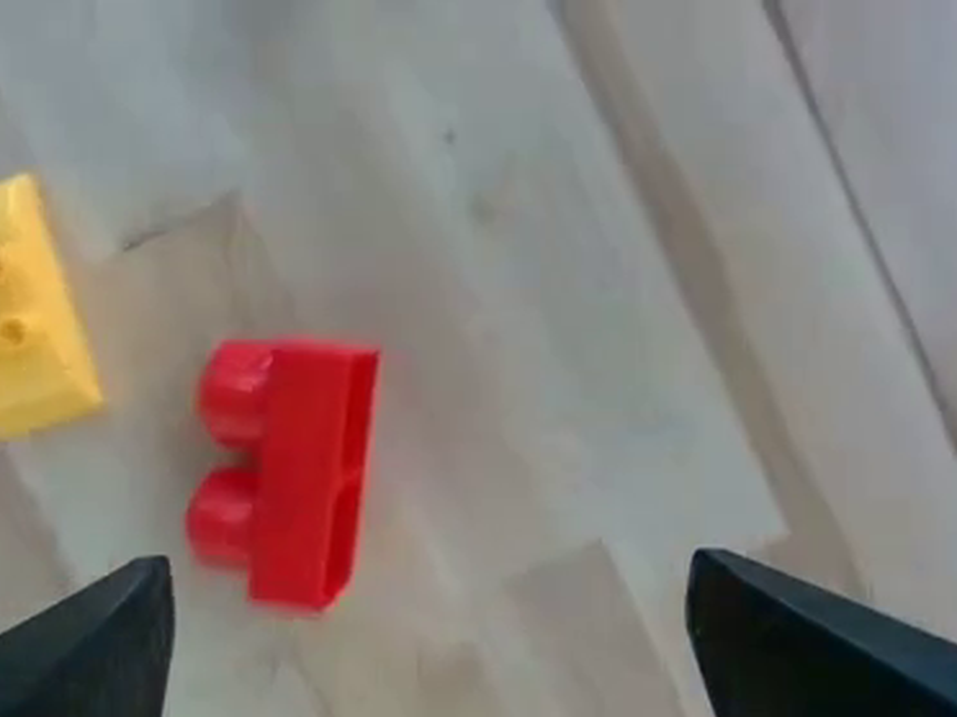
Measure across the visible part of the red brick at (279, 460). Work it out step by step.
Actual span ≈ 6.1 cm
Edges: (264, 603), (293, 340)
Span in pixels = √((293 − 264)² + (603 − 340)²) = 265 px
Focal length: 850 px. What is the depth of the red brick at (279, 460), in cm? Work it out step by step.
Distance from the camera = focal length × actual span / span in pixels = 850 × 6.1 / 265 = 19.6 cm
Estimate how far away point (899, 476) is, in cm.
21.0
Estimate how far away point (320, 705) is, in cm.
23.5
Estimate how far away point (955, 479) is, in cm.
20.8
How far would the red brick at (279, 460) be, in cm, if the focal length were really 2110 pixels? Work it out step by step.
Distance from the camera = focal length × actual span / span in pixels = 2110 × 6.1 / 265 = 48.6 cm
